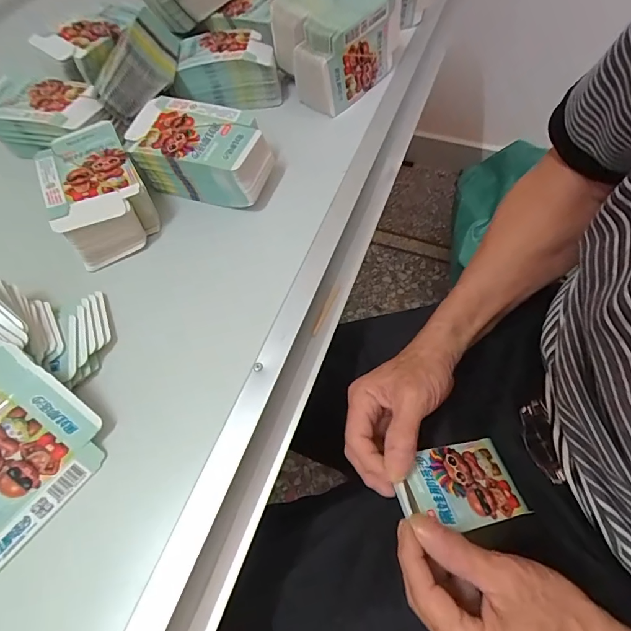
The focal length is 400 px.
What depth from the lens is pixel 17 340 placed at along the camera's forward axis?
12.40 inches

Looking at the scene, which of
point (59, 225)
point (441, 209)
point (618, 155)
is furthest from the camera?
point (441, 209)

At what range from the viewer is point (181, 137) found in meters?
0.41

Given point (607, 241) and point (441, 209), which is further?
point (441, 209)

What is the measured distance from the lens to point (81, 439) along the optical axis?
301mm

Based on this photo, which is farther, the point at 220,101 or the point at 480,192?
the point at 480,192

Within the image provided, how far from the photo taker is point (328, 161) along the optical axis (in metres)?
0.54

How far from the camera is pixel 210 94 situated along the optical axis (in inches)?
20.21

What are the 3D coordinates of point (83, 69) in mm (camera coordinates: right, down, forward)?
(-312, -332, 542)

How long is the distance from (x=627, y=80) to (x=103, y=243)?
0.44 meters

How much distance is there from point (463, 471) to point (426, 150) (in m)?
1.42

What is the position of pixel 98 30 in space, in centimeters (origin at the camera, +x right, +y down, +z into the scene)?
(-29.3, -38.5, 54.4)

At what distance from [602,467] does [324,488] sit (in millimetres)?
755

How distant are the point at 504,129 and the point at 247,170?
0.99 metres

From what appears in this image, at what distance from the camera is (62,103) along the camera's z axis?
18.34 inches

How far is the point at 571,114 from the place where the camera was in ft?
1.06

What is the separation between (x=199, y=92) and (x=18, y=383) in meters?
0.40

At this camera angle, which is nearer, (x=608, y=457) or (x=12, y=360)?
(x=608, y=457)

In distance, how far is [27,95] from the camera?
0.47 metres

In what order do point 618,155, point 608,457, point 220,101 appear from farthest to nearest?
point 220,101
point 618,155
point 608,457

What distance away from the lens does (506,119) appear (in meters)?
1.08

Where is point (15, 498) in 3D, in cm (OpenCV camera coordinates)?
(-21.2, 12.9, 28.3)

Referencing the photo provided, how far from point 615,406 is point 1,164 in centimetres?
77.4
